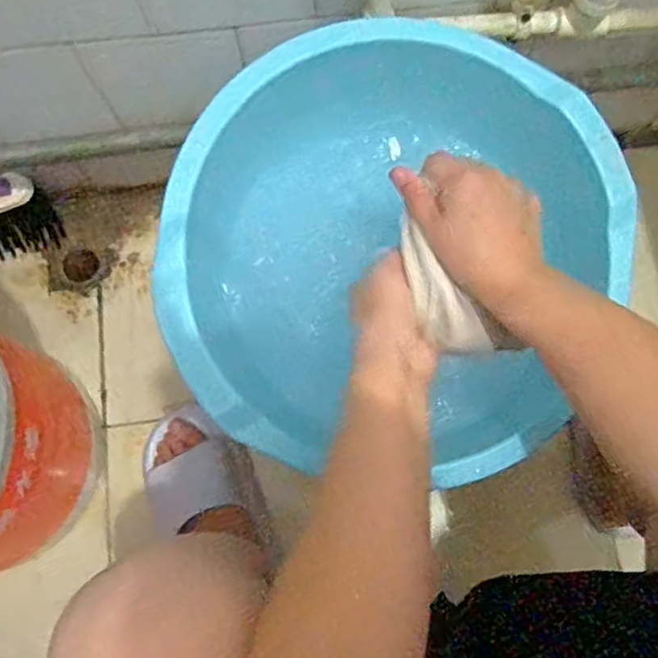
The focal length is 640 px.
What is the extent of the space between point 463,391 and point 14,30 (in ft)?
1.667

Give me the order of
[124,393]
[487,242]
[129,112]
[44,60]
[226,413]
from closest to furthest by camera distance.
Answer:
[487,242]
[226,413]
[44,60]
[129,112]
[124,393]

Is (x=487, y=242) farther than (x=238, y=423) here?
No

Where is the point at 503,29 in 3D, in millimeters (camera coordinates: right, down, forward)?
(163, -279, 581)

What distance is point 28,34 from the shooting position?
593mm

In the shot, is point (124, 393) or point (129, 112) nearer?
point (129, 112)

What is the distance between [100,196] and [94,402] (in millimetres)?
272

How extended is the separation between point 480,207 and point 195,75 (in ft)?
1.243

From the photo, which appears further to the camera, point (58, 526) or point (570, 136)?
point (58, 526)

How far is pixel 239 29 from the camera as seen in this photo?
60.1 cm

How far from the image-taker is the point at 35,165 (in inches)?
30.47

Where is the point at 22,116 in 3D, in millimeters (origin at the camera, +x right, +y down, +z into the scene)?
(-321, -224, 696)

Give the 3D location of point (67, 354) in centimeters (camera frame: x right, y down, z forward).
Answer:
(-32.9, 3.2, 84.0)

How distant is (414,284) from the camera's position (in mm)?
437

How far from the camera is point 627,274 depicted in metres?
0.478

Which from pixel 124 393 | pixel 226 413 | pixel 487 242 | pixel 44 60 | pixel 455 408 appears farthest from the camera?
pixel 124 393

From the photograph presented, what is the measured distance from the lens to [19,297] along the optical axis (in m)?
0.852

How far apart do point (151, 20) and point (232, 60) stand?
81 mm

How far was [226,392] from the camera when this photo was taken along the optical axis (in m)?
0.456

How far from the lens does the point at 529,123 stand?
50.5 cm

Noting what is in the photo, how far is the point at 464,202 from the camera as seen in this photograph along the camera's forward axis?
41.8 cm

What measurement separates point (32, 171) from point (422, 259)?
55.9cm

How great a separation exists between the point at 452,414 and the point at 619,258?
180mm
